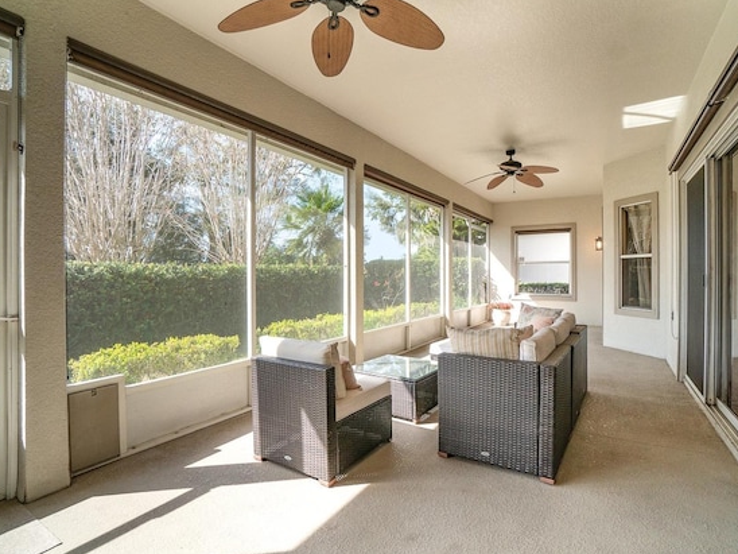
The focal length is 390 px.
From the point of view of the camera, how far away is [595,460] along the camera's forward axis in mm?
2481

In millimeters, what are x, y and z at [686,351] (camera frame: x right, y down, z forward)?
(3473, 810, 4074)

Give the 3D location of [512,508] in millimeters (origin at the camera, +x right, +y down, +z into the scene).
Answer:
(749, 1204, 1996)

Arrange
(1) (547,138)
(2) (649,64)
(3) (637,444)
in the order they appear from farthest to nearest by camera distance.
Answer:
(1) (547,138)
(2) (649,64)
(3) (637,444)

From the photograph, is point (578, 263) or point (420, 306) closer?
point (420, 306)

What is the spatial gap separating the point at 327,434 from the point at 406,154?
4601 mm

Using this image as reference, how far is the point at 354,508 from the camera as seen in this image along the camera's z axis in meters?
2.06

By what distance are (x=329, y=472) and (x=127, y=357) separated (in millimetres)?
1654

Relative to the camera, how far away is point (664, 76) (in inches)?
131

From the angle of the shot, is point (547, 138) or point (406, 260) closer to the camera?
point (547, 138)

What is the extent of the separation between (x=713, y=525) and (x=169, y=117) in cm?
421

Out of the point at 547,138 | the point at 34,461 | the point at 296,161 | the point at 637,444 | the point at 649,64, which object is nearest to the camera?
the point at 34,461

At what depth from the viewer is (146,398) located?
2.90 meters

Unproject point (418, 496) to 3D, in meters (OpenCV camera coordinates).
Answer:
(0.27, 1.20, 2.13)

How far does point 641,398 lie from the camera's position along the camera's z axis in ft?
11.9

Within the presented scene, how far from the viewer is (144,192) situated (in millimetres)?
2930

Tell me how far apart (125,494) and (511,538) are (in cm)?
208

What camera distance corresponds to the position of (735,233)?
2782mm

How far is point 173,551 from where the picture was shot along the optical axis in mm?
1799

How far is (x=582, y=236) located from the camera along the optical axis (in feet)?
28.8

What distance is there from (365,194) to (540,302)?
6037 mm

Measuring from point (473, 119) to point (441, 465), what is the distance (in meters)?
3.73

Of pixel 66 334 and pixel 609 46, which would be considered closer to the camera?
pixel 66 334
